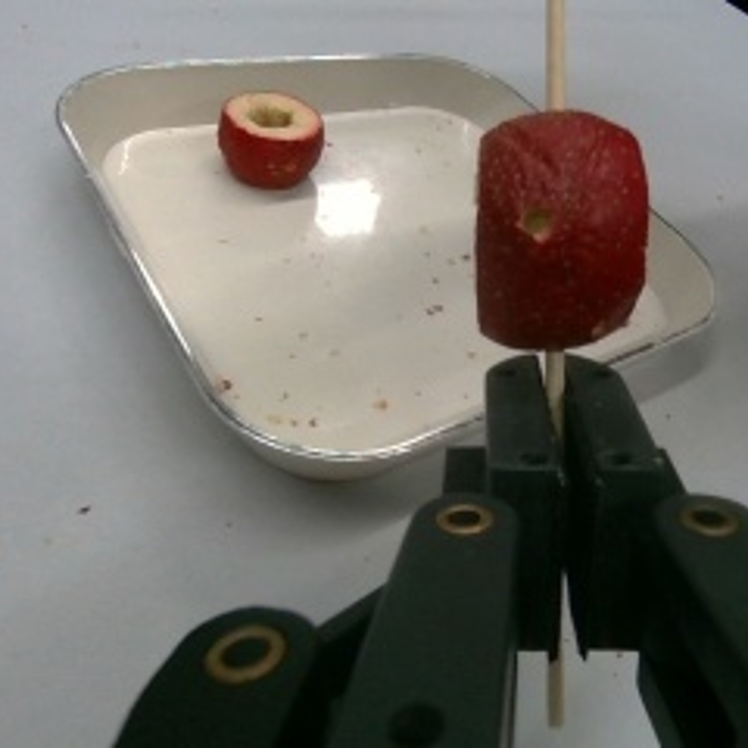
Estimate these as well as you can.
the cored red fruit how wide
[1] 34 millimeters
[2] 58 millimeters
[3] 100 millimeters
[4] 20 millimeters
[4] 20 millimeters
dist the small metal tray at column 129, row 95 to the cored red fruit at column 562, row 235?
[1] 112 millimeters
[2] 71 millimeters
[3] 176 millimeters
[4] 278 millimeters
[3] 176 millimeters
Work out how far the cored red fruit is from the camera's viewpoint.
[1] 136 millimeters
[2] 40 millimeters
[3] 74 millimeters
[3] 74 millimeters
